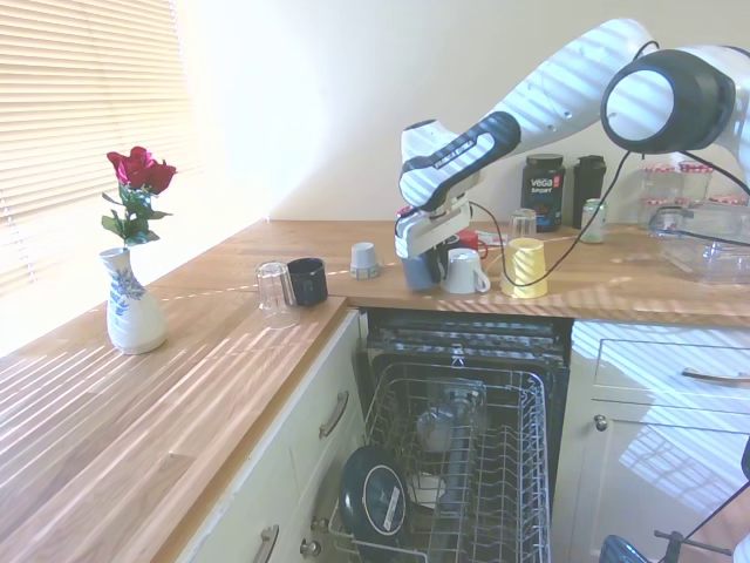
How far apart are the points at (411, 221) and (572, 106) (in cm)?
40.3
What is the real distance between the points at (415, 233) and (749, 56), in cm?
57.3
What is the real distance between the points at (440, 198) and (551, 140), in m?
0.199
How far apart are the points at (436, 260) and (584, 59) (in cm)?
52.6
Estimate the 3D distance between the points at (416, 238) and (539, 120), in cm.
37.5
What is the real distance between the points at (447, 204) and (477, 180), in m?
0.108
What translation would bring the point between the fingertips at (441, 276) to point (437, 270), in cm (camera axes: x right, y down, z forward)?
-1.1, -1.3, -2.1
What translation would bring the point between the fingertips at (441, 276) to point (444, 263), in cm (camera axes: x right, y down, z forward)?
0.4, -2.9, -2.4
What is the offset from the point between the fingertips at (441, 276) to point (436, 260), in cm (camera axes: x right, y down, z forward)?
-1.6, -3.3, -4.3
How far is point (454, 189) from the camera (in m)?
0.812
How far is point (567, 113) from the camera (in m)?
0.609
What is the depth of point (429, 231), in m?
0.974
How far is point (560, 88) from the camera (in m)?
0.594
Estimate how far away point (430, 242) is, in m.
0.985
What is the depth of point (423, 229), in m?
0.965
